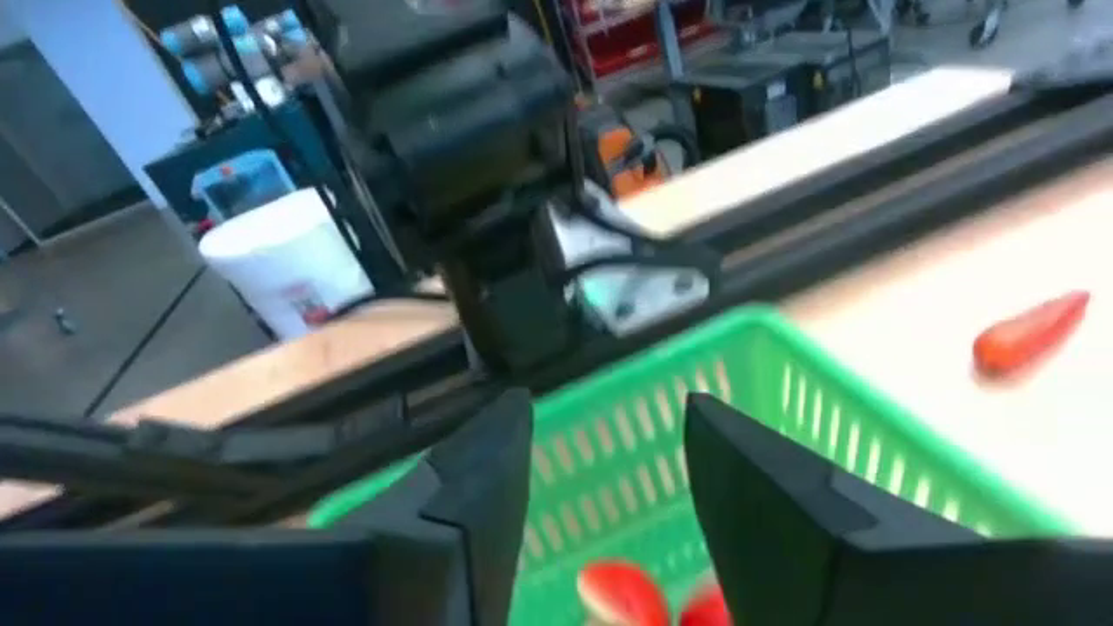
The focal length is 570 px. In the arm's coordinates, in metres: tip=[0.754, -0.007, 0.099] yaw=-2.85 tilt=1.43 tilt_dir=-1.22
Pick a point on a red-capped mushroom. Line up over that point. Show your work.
Red-capped mushroom: pixel (619, 593)
Going straight down, the gripper lands at: (693, 597)
Offset right in the picture ≈ -0.018 m
Offset up in the picture ≈ 0.005 m
Picture right, in the arm's axes = (cos(yaw), sin(yaw)) = (cos(-2.85), sin(-2.85)) = (-0.958, -0.287)
Picture up, in the arm's axes = (-sin(yaw), cos(yaw)) = (0.287, -0.958)
Move = offset right · picture right + offset up · picture up = -0.018 · (-0.958, -0.287) + 0.005 · (0.287, -0.958) = (0.019, 0.000) m
Goal = tip + move = (0.754, -0.007) + (0.019, 0.000) = (0.773, -0.007) m
Distance to move = √(0.019² + 0.000²) = 0.019 m
Lined up before moving (within 0.02 m)? 0.019 < 0.02, so yes
